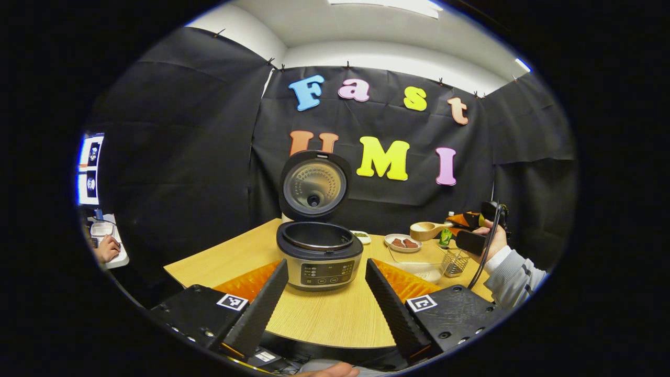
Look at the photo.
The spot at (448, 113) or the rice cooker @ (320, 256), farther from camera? the spot at (448, 113)
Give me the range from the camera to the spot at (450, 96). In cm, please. 84.9 cm
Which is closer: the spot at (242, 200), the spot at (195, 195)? the spot at (195, 195)
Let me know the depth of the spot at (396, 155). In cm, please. 94.4 cm
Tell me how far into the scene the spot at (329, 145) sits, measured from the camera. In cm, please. 97.0 cm
